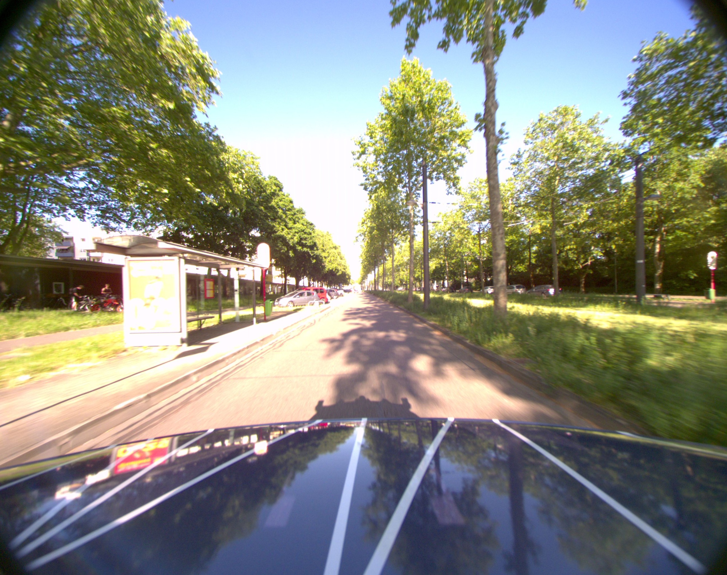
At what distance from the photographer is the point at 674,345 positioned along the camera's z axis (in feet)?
15.3

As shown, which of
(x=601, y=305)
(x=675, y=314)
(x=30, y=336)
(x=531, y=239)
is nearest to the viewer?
(x=30, y=336)

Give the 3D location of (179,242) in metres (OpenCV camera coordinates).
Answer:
(-16.37, -4.20, 22.54)

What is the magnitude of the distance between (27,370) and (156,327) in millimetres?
2000

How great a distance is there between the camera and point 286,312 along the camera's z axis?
16.7 m

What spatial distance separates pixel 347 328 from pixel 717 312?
588 inches

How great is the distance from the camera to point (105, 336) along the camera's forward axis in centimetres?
870

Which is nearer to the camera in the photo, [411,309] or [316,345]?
[316,345]

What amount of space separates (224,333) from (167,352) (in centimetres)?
278

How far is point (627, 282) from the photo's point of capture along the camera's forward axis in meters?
33.4

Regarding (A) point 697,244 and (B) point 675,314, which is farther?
(A) point 697,244

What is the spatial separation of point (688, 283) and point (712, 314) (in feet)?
77.7

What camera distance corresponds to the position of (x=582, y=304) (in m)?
14.9

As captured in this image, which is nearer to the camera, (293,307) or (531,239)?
(293,307)

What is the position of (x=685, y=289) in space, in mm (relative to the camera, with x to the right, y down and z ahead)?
(31041, -88, 24765)

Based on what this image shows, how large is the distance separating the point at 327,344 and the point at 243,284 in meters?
54.0

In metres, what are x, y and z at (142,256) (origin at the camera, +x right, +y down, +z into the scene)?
(-5.42, -0.82, 6.23)

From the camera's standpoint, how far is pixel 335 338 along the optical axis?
8.91 m

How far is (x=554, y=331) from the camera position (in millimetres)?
5566

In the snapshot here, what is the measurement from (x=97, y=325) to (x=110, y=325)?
1.37 feet

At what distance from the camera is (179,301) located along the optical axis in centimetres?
624

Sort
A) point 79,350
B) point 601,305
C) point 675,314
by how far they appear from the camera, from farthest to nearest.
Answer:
point 601,305 > point 675,314 > point 79,350

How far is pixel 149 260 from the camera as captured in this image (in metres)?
6.39
